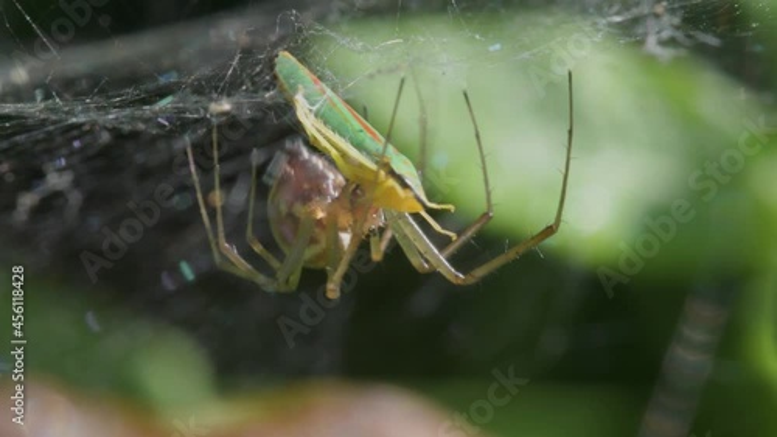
1. the camera and point (515, 363) more than 0.1m apart?
no
2. the camera and the spider more than 0.03m apart?
yes
3. the camera and point (305, 234) more than 0.1m apart?
no
